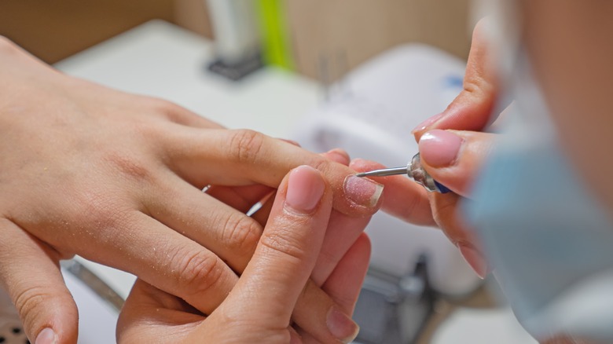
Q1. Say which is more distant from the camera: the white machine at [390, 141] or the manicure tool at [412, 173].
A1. The white machine is farther.

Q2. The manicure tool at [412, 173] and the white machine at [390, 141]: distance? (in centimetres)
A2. Approximately 13.9 cm.

